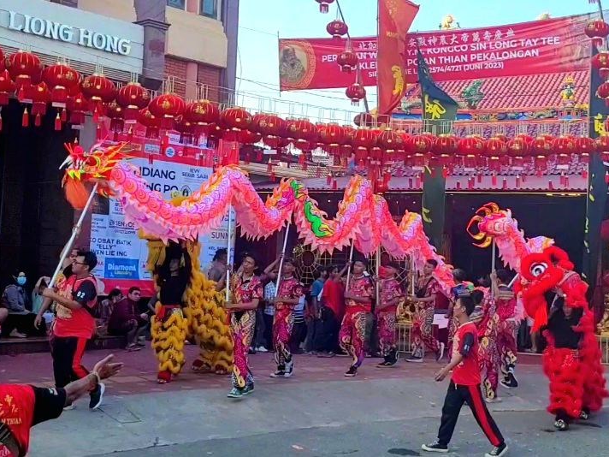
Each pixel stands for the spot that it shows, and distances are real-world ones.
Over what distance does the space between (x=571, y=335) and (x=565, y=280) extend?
58 cm

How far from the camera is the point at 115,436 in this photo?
6.88 meters

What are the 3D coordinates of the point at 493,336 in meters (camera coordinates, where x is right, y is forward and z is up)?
(2.21, 8.94, -1.27)

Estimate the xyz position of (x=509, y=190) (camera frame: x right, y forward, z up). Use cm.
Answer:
(410, 1525, 76)

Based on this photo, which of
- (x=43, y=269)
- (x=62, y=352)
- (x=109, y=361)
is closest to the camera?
(x=109, y=361)

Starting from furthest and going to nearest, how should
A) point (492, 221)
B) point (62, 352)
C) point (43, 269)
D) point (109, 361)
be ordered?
point (43, 269)
point (492, 221)
point (62, 352)
point (109, 361)

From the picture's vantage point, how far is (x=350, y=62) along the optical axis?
41.1 feet

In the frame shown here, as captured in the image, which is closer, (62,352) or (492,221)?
(62,352)

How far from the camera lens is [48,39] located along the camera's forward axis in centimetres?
1127

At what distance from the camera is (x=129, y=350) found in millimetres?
11529

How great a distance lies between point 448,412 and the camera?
21.6ft

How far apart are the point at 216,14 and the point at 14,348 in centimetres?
774

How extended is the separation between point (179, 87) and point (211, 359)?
5842 millimetres

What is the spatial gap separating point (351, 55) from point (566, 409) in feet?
22.9

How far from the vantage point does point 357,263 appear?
10346 millimetres

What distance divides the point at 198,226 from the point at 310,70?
860 cm

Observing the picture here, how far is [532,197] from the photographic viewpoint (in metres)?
16.2

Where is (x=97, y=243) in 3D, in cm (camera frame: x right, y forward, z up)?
(-335, 1239, -24)

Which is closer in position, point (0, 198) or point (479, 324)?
point (479, 324)

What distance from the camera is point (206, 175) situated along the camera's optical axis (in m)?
14.2

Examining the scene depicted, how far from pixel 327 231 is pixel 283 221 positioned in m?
0.74

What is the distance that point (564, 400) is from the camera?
7.64 metres
